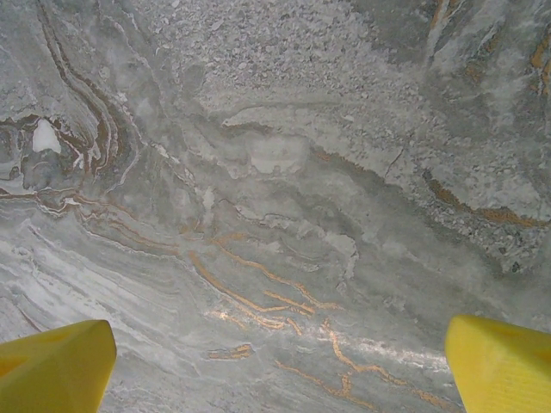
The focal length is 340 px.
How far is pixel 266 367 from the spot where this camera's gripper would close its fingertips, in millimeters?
65

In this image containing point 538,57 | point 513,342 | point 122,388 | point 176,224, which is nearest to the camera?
point 513,342

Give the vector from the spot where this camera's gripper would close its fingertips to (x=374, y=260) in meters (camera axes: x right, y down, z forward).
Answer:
(0.036, -0.015, 0.032)

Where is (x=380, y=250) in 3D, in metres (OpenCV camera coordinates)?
(0.038, 0.016, 0.124)

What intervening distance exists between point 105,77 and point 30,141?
0.064 m

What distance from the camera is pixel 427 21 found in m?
0.110

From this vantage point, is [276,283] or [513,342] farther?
[276,283]

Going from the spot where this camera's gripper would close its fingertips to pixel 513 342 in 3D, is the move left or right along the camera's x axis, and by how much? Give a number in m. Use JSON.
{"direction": "right", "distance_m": 0.051}

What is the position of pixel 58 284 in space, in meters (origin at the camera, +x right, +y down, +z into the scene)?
(-0.124, 0.044, 0.189)

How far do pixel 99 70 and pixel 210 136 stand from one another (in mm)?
69

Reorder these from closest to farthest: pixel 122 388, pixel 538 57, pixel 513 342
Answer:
1. pixel 513 342
2. pixel 538 57
3. pixel 122 388

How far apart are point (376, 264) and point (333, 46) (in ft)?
0.267

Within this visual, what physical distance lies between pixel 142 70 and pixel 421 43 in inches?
4.60

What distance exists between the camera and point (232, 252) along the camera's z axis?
147 mm

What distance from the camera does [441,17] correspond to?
108 millimetres

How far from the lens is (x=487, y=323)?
8.4 centimetres

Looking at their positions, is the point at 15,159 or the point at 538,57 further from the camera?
the point at 15,159

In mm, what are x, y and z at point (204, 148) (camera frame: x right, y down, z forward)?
(-31, -25, 145)

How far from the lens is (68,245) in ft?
0.599

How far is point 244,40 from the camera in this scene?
0.436 ft

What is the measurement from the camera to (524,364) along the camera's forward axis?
0.216 ft

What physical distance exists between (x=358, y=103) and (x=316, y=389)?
11.6cm

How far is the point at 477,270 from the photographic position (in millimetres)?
114

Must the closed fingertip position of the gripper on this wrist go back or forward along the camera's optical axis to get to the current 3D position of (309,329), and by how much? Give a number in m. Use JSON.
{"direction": "forward", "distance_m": 0.045}

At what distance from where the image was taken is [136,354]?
17.4cm

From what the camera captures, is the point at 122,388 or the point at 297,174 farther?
the point at 122,388

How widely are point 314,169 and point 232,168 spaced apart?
0.036 meters
